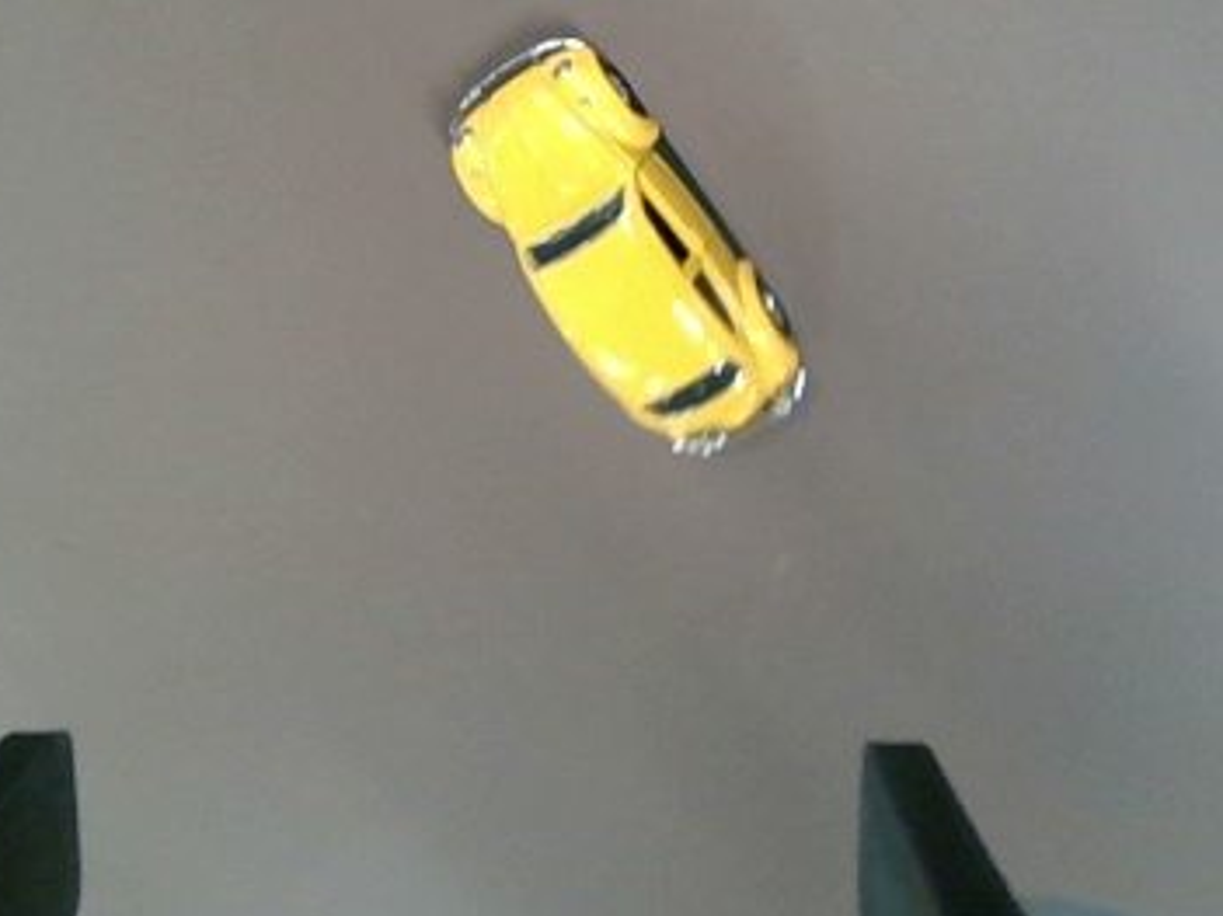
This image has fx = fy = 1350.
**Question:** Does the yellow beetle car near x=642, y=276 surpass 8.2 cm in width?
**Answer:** Nope

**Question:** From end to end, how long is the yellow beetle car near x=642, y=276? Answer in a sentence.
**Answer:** I'd put the yellow beetle car near x=642, y=276 at 11.2 cm.

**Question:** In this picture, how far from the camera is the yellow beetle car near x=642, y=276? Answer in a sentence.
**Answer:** I'd estimate 31.7 cm.

